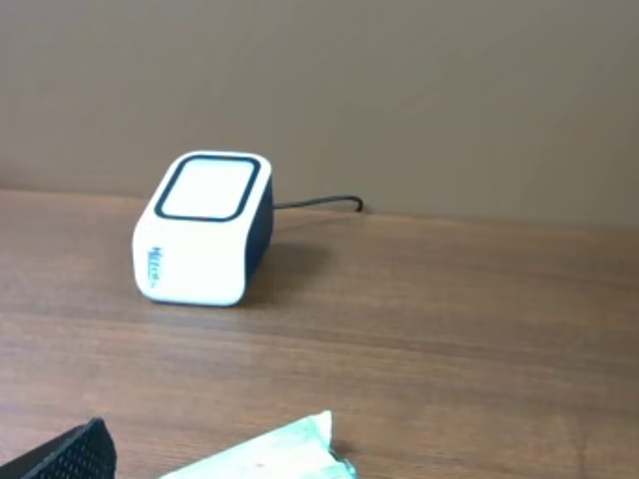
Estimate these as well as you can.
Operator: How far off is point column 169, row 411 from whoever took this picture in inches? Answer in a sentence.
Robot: The distance from the camera to point column 169, row 411 is 14.9 inches.
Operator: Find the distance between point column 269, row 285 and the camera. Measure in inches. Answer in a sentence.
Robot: The range from the camera to point column 269, row 285 is 20.0 inches.
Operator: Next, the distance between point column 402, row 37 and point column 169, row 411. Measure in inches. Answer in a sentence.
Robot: The segment joining point column 402, row 37 and point column 169, row 411 has a length of 15.1 inches.
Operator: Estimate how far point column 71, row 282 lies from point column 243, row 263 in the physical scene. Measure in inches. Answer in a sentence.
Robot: From point column 243, row 263 to point column 71, row 282 it is 6.3 inches.
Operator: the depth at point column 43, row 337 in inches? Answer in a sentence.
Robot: From the viewpoint of this photo, point column 43, row 337 is 18.0 inches away.
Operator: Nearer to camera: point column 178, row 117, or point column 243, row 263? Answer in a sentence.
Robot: In this photo, of point column 178, row 117 and point column 243, row 263, the one closer to the camera is point column 243, row 263.
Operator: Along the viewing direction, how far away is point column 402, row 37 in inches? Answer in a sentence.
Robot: The camera is separated from point column 402, row 37 by 21.9 inches.
